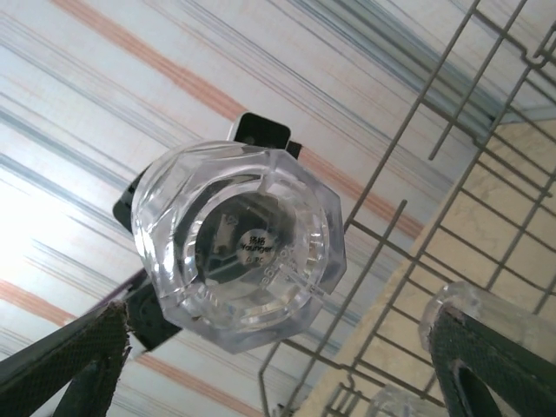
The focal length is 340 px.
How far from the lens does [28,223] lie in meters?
0.632

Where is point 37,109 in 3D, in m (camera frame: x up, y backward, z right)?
(0.170, -0.598, -0.420)

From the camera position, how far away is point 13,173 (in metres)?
0.613

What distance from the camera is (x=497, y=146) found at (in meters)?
0.560

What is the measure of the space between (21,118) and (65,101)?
0.083 meters

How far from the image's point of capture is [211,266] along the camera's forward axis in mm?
107

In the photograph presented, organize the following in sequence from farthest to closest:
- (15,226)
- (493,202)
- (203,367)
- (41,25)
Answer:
(203,367), (15,226), (41,25), (493,202)

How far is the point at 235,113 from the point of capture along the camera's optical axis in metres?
0.628

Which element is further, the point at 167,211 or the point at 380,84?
the point at 380,84

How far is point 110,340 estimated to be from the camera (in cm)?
8.7

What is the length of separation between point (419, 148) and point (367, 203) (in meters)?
0.143

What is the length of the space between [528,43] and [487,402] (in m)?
0.527

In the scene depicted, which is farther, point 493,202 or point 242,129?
point 493,202

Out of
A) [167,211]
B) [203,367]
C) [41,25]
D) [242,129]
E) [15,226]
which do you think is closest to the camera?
[167,211]

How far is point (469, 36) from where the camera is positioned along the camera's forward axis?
0.500 meters

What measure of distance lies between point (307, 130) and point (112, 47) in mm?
373

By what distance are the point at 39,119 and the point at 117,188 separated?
17.6 cm

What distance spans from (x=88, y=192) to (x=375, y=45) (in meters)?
0.591

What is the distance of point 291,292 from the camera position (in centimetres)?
11.2

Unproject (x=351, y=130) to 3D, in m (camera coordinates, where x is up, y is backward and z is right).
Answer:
(0.143, -0.647, 0.143)

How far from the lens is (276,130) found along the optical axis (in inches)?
10.43

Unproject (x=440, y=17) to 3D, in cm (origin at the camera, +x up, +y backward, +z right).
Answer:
(27.8, -50.1, 24.2)

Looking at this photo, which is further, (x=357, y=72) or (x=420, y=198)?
(x=420, y=198)
